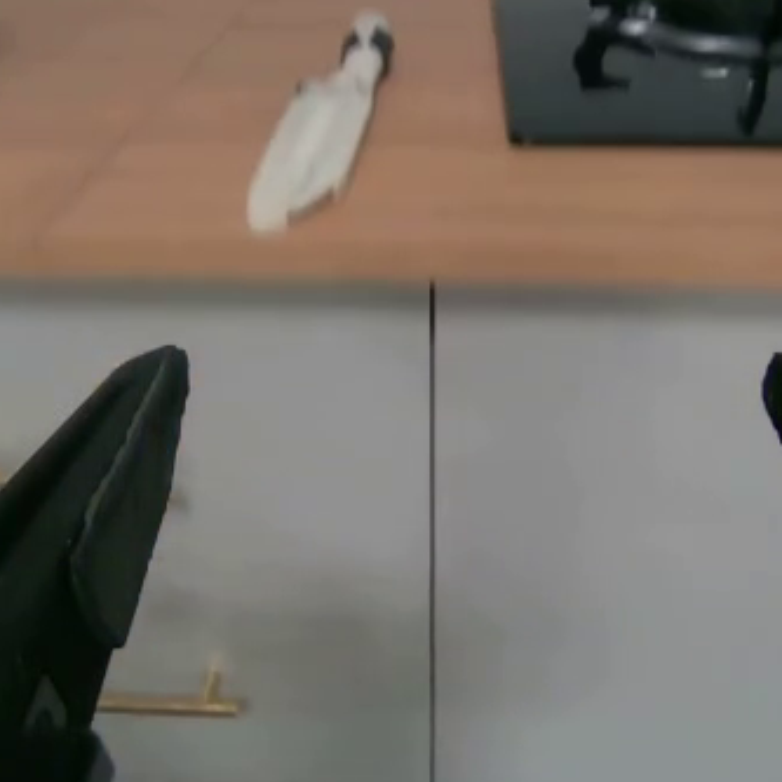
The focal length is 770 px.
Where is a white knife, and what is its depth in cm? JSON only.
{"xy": [301, 177], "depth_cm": 31.8}
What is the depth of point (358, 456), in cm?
44.0
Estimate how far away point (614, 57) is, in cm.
44.1
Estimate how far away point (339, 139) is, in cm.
33.9
